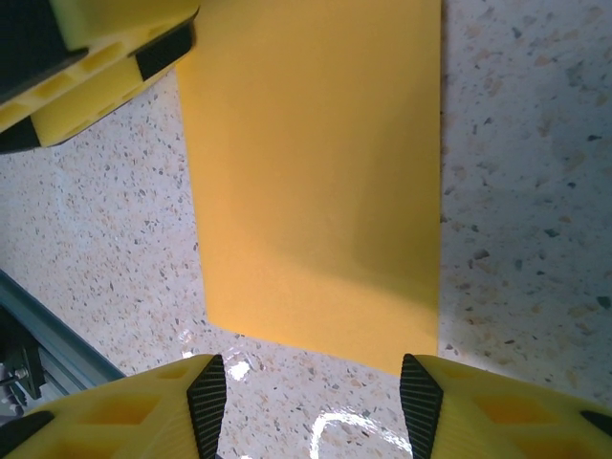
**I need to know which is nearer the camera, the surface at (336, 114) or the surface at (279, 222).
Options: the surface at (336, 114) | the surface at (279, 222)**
the surface at (336, 114)

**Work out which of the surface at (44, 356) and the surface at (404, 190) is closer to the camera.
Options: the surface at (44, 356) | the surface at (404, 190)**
the surface at (404, 190)

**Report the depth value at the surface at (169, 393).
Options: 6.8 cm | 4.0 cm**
6.8 cm

